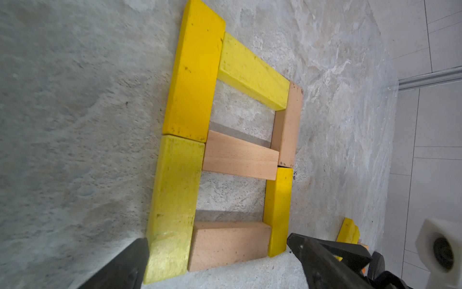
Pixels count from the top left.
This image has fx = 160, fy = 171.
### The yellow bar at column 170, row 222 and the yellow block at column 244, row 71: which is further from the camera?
yellow block

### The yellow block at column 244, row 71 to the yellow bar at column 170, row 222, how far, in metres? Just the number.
0.122

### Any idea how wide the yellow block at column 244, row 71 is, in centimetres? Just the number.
3.3

